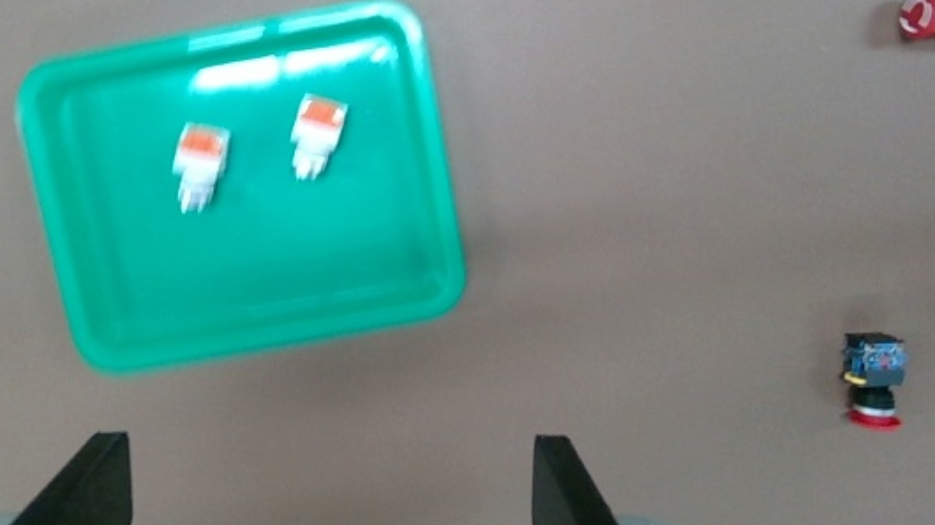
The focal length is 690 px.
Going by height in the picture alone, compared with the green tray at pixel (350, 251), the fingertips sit lower.
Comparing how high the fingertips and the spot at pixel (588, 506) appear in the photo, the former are higher.
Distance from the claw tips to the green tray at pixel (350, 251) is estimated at 42 centimetres.
